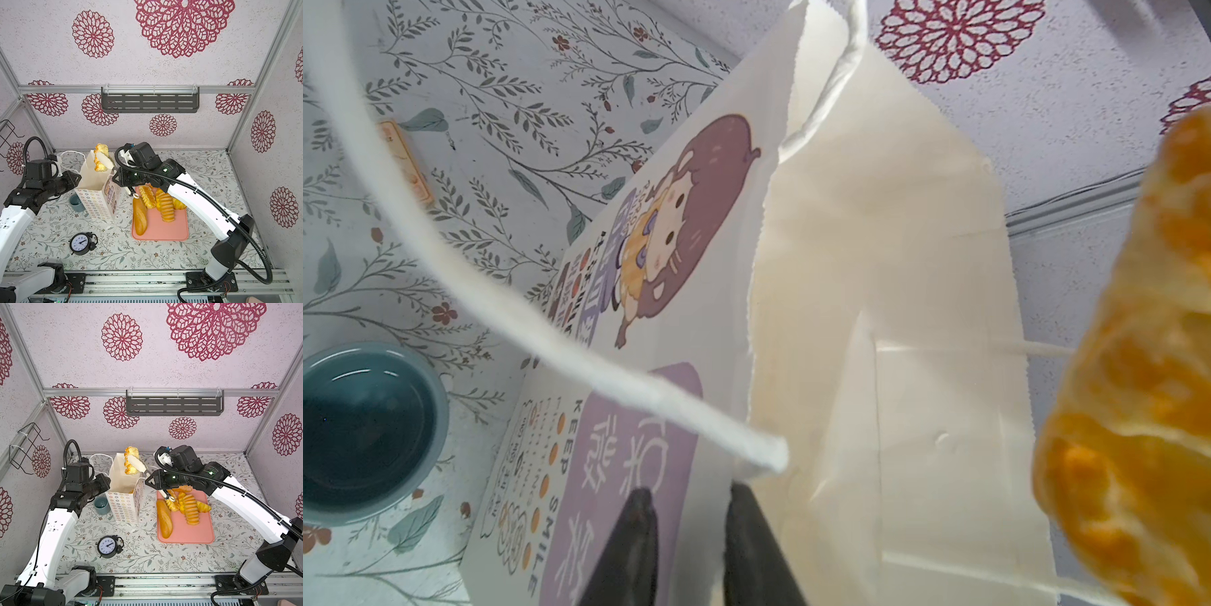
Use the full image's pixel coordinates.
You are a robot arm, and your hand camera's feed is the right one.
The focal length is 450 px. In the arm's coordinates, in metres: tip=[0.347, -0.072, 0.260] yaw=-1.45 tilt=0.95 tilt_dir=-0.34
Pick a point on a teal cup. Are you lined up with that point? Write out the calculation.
Teal cup: at (349, 434)
Where the gripper would land if lowered straight down: (690, 514)
Error right in the picture ≈ -0.076 m
Error up in the picture ≈ 0.014 m
Picture right, in the arm's axes = (cos(yaw), sin(yaw)) = (cos(-1.45), sin(-1.45)) = (0.121, -0.993)
Picture up, in the arm's axes = (-sin(yaw), cos(yaw)) = (0.993, 0.121)
Move = error right × picture right + error up × picture up = -0.076 × (0.121, -0.993) + 0.014 × (0.993, 0.121) = (0.005, 0.077) m
Target = tip + move = (0.347, -0.072) + (0.005, 0.077) = (0.352, 0.005) m
Distance to move = √(0.005² + 0.077²) = 0.077 m
Lined up (within 0.02 m)? 0.077 ≥ 0.02, so no
